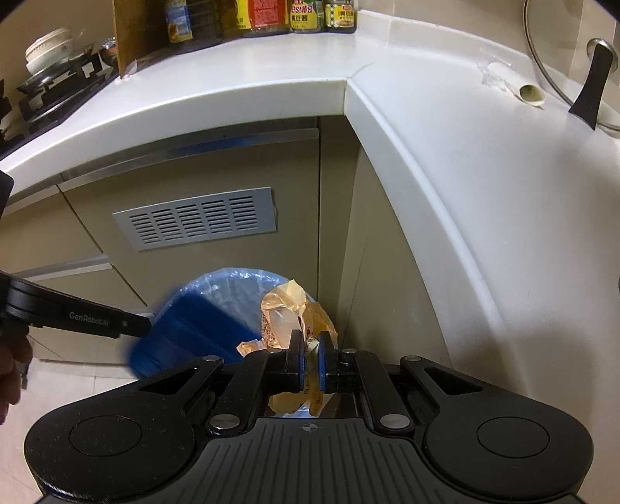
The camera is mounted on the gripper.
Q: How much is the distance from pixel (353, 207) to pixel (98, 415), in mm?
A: Looks like 362 millimetres.
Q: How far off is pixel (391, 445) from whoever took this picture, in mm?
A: Estimated at 49 millimetres.
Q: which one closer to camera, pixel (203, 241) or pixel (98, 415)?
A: Should be pixel (98, 415).
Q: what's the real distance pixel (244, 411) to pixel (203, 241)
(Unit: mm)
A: Approximately 376 millimetres.
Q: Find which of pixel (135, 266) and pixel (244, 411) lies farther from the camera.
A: Pixel (135, 266), it's more distant.
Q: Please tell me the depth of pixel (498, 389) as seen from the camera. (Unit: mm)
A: About 61 millimetres.
